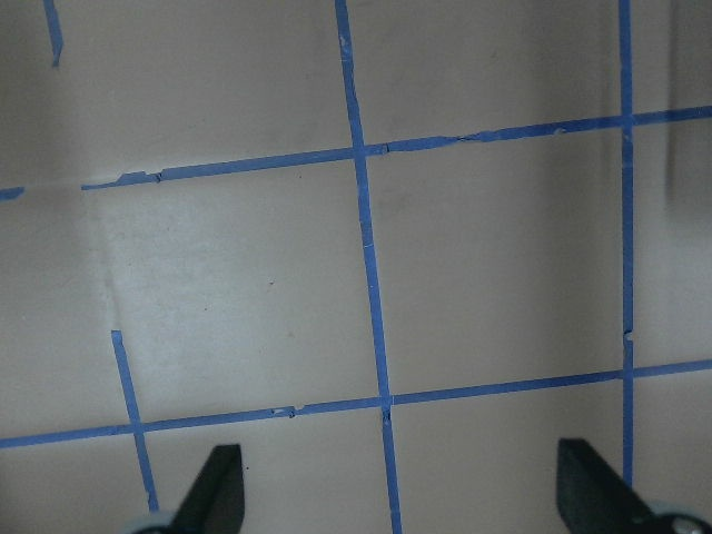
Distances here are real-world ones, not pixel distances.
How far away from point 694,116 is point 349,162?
31.1 cm

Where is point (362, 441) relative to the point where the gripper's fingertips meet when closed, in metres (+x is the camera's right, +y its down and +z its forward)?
(-0.011, 0.118, 0.356)

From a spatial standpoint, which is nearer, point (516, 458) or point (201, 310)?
point (201, 310)

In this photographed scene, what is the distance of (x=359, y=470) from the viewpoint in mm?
522

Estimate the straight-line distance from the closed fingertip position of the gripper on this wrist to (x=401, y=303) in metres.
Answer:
0.33

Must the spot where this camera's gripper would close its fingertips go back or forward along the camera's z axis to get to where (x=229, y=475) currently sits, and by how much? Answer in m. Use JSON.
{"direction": "back", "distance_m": 0.028}

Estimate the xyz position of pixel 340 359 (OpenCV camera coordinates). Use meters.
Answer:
(-0.021, 0.093, 0.498)

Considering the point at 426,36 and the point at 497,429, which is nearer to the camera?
the point at 426,36

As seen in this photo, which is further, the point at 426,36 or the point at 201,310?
the point at 201,310

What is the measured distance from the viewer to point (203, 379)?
50.0cm

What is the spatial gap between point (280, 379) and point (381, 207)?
193mm

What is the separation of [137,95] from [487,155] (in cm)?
31.2

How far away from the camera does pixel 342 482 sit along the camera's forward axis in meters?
0.52

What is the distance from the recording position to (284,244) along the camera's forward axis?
1.557ft

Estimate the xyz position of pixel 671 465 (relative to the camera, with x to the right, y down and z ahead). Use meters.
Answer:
(0.319, 0.208, 0.528)

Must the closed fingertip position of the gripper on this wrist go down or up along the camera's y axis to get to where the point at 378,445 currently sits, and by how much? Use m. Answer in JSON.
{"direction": "down", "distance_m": 0.123}

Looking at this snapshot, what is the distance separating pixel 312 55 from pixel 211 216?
16.8cm

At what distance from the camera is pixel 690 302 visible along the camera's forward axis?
0.49 metres

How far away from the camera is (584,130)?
458 millimetres

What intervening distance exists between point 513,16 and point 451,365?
1.050ft

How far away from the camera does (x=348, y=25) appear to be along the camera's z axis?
0.44 meters

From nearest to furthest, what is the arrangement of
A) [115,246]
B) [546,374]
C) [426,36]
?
[426,36]
[115,246]
[546,374]

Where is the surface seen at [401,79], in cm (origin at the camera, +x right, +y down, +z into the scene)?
(3.4, -16.0, 44.7)

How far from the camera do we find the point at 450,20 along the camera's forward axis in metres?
0.44

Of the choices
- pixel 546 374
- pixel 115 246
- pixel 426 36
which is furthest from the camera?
pixel 546 374

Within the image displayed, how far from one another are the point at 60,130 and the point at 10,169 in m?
0.06

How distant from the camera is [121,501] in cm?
52.5
